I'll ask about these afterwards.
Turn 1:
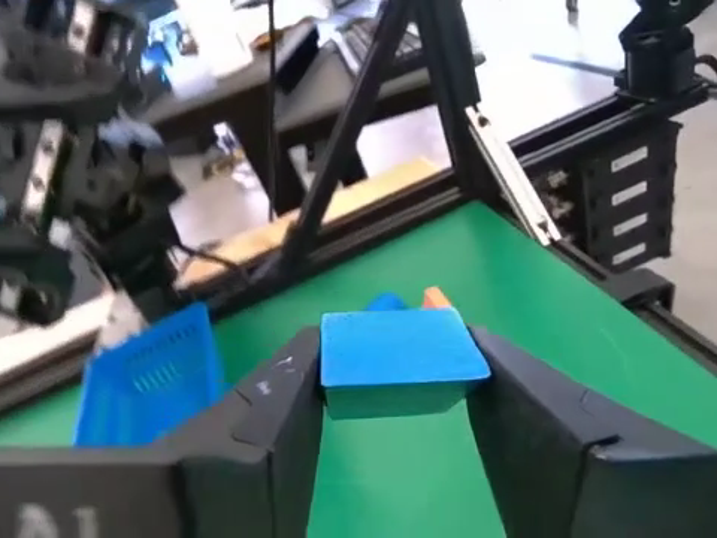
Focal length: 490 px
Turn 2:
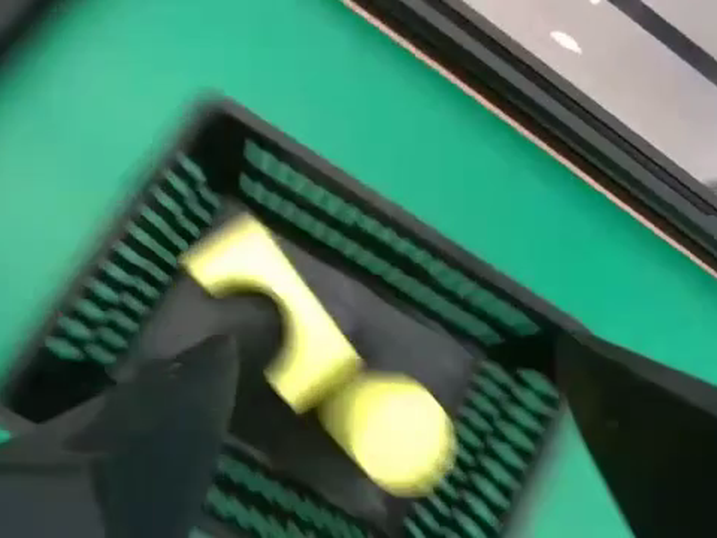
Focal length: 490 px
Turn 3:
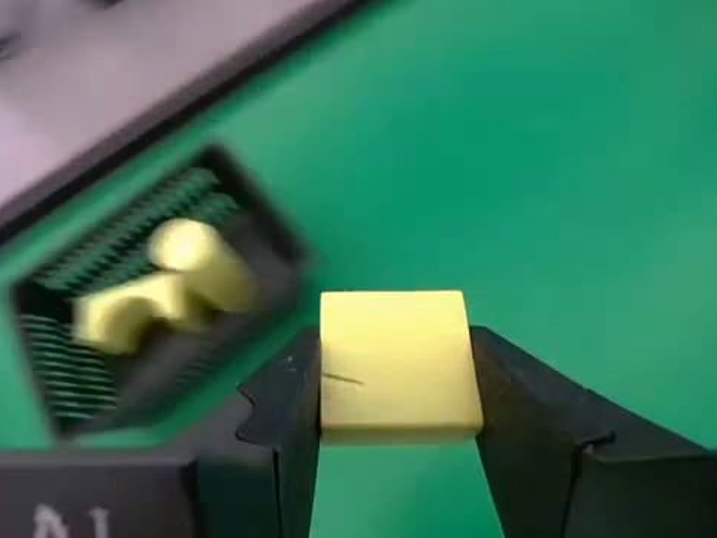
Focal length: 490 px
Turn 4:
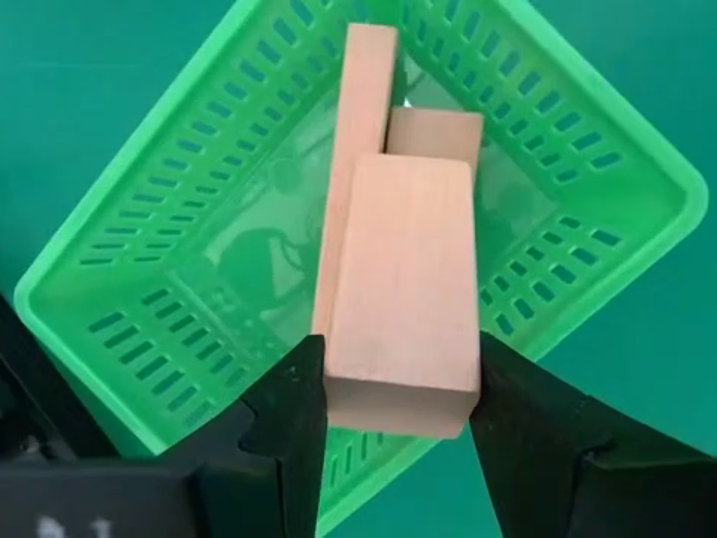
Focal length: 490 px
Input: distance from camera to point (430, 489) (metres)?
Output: 0.20 m.
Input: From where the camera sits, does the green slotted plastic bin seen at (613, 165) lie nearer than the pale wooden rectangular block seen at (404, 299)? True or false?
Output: False.
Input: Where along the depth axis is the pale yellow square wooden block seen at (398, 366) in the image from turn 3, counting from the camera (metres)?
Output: 0.10 m.
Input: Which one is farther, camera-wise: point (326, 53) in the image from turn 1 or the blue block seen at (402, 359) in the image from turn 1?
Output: Point (326, 53) in the image from turn 1.
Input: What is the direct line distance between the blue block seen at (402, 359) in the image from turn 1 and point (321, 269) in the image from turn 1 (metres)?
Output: 0.42 m.
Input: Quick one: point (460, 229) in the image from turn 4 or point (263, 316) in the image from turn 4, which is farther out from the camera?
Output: Point (263, 316) in the image from turn 4.
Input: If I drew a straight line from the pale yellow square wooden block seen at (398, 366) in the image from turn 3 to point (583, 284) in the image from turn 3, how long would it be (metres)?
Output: 0.20 m.
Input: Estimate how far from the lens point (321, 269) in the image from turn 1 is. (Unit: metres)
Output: 0.51 m.
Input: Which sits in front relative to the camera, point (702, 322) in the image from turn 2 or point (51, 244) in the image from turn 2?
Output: Point (51, 244) in the image from turn 2.
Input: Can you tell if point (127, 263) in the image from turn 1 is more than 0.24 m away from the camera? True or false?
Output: True.
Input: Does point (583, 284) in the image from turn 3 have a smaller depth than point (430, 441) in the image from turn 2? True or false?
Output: False.
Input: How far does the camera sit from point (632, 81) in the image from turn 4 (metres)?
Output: 0.16 m.
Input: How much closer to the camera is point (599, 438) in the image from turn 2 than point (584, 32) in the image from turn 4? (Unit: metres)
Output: 0.07 m.
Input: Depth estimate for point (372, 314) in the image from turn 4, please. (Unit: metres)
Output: 0.10 m.
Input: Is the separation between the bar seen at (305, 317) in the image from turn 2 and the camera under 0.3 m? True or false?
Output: True.
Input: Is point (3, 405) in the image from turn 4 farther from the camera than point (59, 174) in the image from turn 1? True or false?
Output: False.
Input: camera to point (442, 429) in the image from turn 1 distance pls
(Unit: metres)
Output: 0.32 m.
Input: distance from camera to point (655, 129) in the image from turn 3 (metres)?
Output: 0.30 m.
